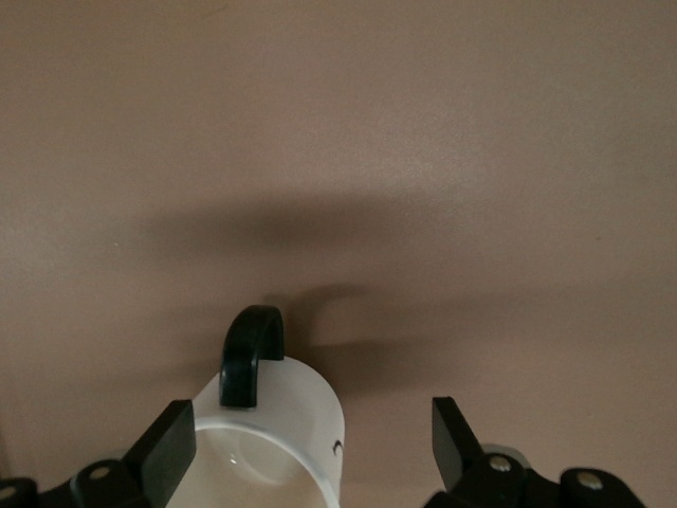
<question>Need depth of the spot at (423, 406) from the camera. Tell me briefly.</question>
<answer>24.6 cm, roughly.</answer>
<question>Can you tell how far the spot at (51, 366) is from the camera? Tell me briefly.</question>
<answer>Looks like 25.6 cm.</answer>
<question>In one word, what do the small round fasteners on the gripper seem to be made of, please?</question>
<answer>Metal</answer>
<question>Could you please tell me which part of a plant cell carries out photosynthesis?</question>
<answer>The chloroplast</answer>
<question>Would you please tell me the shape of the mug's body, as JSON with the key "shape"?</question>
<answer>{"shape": "cylindrical"}</answer>
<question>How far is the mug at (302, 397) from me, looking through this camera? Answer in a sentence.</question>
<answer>Its depth is about 20.8 cm.</answer>
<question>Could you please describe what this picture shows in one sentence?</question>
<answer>A white mug with a black handle sits on a plain brownish-beige surface, near the two dark jaws of a gripper at the bottom of the view.</answer>
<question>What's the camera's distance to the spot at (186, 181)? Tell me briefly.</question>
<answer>Roughly 23.8 cm.</answer>
